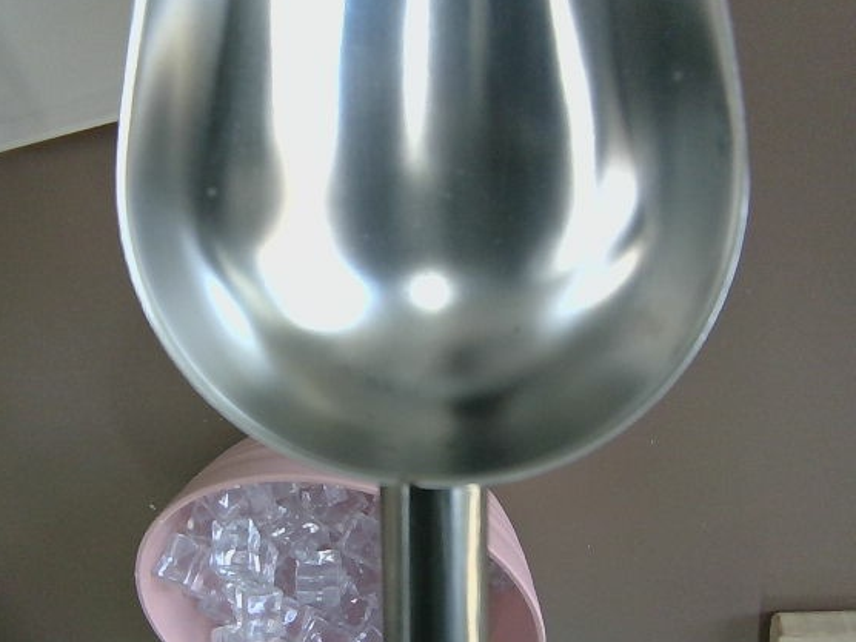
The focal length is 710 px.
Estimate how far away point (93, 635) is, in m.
0.562
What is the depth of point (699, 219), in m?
0.130
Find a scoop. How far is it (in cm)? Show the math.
Pixel: (433, 225)
Edges: (173, 359), (690, 359)
Span in the image = 690 - 173 = 517 px
True span ~ 9.2 cm
Distance from the camera = focal length * true span / span in the image = 710 * 9.2 / 517 = 12.6 cm
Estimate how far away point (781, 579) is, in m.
0.401
